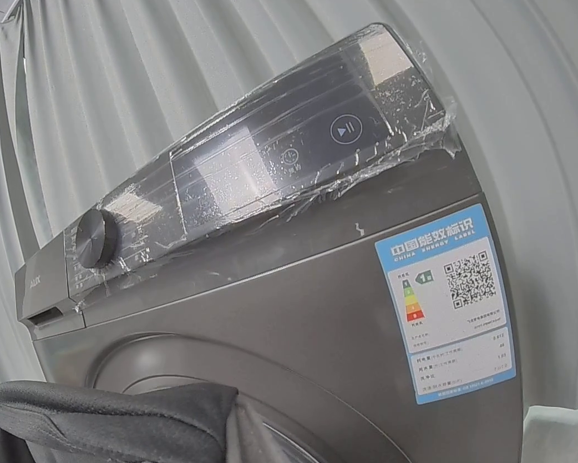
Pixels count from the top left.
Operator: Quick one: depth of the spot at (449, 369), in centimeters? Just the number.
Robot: 16.0
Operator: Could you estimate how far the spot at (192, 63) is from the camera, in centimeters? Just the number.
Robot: 86.9
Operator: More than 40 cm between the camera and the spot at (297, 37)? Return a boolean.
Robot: True
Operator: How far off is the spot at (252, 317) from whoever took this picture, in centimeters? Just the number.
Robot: 19.7
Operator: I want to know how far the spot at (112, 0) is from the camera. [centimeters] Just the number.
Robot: 88.0
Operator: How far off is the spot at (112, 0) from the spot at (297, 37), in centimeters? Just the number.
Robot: 88.1
